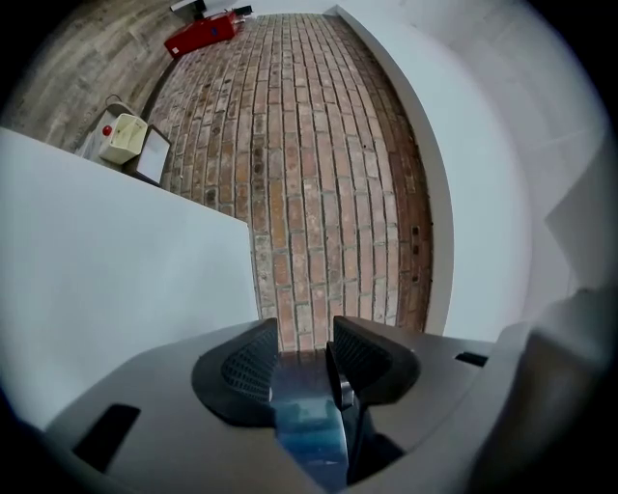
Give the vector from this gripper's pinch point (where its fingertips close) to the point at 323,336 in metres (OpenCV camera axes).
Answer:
(0.055, 0.280, 0.378)

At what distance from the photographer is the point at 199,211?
0.21 metres

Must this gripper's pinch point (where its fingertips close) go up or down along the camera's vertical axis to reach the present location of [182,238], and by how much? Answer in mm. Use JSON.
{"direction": "up", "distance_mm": 64}

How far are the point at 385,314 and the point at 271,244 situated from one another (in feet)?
1.66

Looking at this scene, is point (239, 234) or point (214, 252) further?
point (239, 234)

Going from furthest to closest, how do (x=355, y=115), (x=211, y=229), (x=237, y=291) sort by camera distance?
(x=355, y=115) → (x=237, y=291) → (x=211, y=229)

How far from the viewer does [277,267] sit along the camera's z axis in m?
0.47

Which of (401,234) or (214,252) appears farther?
(401,234)

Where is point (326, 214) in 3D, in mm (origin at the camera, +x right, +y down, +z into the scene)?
(69, -106, 476)

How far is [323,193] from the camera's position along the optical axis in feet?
1.56

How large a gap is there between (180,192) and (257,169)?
0.32 metres

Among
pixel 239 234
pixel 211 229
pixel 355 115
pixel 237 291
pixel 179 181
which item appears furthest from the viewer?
pixel 355 115

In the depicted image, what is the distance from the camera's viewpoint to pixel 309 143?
0.47 metres

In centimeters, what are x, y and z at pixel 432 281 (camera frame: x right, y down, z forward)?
(52.4, 14.6, 48.8)

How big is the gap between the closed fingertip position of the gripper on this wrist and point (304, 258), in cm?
36.5

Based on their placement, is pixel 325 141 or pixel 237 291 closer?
pixel 237 291

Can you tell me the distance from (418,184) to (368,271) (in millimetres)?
432

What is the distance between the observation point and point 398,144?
1.611 feet

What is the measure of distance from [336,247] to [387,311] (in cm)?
33.5

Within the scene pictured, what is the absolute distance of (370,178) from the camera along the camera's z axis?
48.6cm

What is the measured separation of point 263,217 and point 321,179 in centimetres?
23.4

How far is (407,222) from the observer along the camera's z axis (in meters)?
0.50

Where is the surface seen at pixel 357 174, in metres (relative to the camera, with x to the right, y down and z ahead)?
(0.188, -0.263, 0.482)

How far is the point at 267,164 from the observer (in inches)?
18.06

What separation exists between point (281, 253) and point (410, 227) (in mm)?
503

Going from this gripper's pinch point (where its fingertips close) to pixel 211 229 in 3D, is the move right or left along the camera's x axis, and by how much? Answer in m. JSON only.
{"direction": "left", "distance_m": 0.186}

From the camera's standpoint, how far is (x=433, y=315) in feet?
1.48
